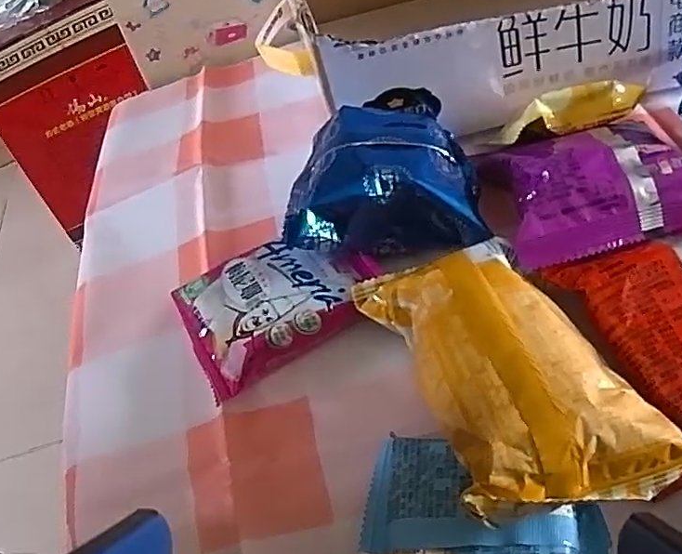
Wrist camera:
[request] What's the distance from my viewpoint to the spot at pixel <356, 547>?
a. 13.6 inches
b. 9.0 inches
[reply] b. 9.0 inches
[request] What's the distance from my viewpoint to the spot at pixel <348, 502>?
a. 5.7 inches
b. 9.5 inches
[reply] b. 9.5 inches
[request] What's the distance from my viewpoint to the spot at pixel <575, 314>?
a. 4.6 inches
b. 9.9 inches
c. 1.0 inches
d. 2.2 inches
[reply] b. 9.9 inches
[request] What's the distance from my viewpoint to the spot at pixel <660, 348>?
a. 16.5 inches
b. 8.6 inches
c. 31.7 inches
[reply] b. 8.6 inches
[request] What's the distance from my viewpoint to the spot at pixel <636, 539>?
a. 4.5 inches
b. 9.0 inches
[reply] a. 4.5 inches
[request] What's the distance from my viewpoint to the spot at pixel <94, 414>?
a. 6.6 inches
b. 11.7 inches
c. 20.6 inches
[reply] b. 11.7 inches
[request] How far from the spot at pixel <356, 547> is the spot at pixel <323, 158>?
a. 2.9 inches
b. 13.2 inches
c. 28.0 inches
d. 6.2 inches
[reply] d. 6.2 inches
